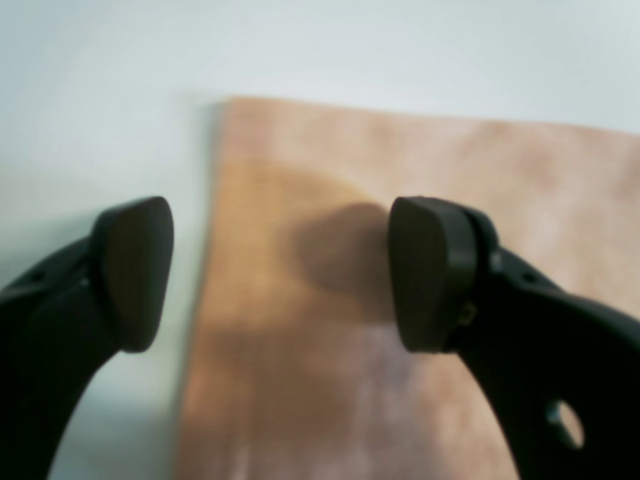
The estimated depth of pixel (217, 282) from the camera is 12.4 cm.
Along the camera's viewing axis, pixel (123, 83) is 14.4 cm out.
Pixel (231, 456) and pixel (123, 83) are 14.7 cm apart.
